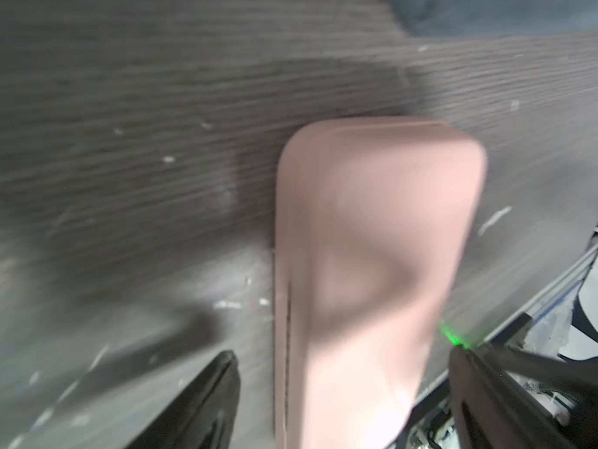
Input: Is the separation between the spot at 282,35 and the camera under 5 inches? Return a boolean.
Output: true
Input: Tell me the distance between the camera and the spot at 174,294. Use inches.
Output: 4
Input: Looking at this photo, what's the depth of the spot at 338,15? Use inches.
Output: 3
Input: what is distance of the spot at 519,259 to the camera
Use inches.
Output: 9
